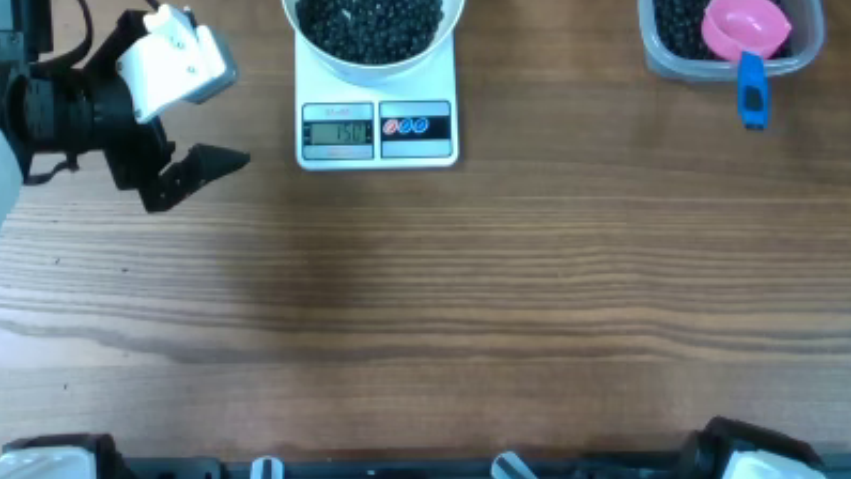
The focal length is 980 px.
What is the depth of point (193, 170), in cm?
69.1
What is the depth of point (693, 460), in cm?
70.3
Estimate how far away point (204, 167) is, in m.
0.69
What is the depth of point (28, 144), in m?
0.58
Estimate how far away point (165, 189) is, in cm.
70.4
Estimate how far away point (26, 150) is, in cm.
57.2
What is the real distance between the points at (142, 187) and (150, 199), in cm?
1.3
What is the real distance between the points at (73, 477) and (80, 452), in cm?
2.2
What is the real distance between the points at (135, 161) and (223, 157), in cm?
6.4
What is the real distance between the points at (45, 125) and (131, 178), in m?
0.12
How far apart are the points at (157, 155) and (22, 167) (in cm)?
12.5
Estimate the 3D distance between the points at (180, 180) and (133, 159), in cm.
3.7
